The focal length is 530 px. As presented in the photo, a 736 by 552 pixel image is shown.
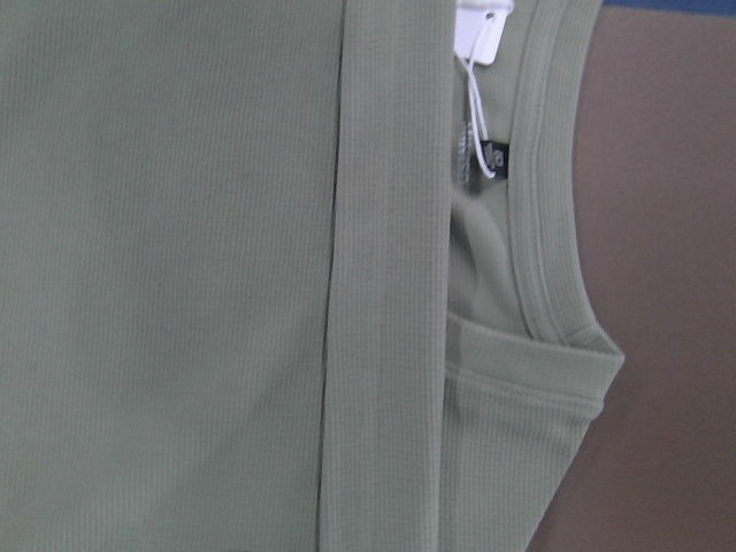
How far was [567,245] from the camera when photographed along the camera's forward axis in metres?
0.21

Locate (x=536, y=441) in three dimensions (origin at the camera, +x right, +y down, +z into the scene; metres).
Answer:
(0.065, 0.065, 0.208)

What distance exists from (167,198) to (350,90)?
8.4 centimetres

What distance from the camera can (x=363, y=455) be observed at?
20.4 cm

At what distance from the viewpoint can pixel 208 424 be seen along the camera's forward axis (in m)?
0.21

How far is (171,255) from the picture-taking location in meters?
0.21

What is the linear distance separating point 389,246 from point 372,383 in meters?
0.05

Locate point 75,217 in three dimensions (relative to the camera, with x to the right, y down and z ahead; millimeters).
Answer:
(-116, -22, 209)

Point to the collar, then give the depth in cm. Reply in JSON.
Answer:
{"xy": [541, 173], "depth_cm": 21.4}

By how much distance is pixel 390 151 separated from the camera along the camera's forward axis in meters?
0.21

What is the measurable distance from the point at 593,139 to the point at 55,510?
0.26 m

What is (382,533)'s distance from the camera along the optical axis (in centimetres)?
20.3

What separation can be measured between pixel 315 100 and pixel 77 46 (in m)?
0.10

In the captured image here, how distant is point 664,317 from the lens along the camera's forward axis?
214 mm

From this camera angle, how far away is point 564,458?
0.21 m
